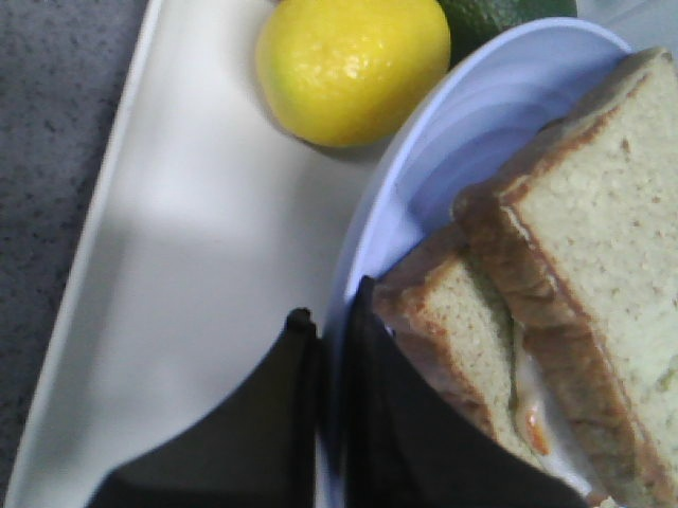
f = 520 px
Input: Estimate the true distance between the lemon at x=355, y=64 and the sandwich at x=572, y=265. I need it in m.
Output: 0.10
Input: Need the closer of the lime at x=498, y=16 and the tray at x=201, y=233 to the camera.
Output: tray
Input: Checking: how far is the lemon at x=355, y=64 from my camera right now? I need it in m.
Output: 0.18
Input: What's the z-distance of the sandwich at x=572, y=265 from the camera? I need it in m.
Output: 0.14
Input: Which is the more distant of point x=524, y=294 and point x=147, y=127?
Output: point x=147, y=127
Input: What's the distance from my viewpoint to point x=212, y=248? I need it in m.
Output: 0.19
Input: Give me the depth of point x=96, y=66. I need it in m.
Output: 0.17
